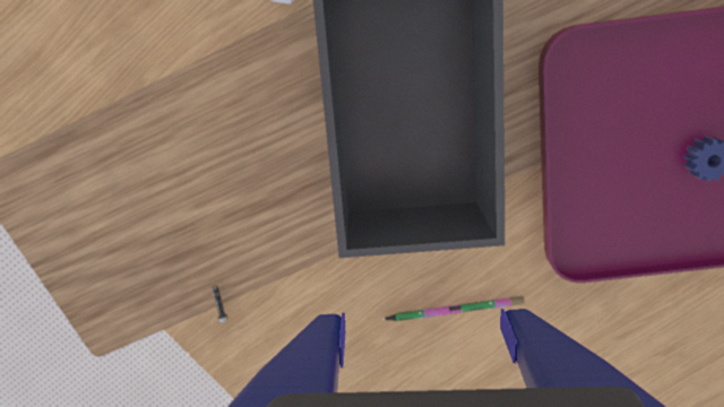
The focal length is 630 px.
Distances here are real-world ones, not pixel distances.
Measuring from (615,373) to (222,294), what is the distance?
0.486 metres

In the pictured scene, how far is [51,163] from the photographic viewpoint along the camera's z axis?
1.791ft

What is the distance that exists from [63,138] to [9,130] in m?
0.046

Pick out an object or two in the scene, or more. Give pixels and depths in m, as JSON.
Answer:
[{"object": "gear", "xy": [701, 157], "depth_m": 0.527}, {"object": "tray", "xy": [631, 146], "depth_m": 0.541}, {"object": "bin", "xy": [414, 123], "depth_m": 0.533}, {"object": "pen", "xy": [456, 309], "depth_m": 0.585}, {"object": "bolt", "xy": [220, 304], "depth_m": 0.582}]

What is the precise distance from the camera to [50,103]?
53.0 centimetres

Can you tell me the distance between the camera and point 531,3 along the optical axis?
50.6 centimetres

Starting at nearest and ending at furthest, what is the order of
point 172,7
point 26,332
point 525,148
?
point 172,7 < point 525,148 < point 26,332

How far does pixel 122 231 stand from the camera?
1.858ft

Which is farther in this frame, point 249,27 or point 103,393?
point 103,393

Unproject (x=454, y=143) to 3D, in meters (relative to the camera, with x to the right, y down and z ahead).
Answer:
(0.078, -0.051, 0.539)

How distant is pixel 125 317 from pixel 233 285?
10.9cm

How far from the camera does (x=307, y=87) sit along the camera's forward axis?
0.526 meters

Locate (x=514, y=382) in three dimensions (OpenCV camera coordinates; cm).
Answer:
(14.9, 17.5, 61.9)

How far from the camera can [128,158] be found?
54.5 centimetres

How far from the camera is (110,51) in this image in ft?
1.695

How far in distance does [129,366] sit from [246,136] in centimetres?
117.9

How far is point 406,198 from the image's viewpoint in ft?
1.819

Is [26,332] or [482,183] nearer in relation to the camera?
[482,183]
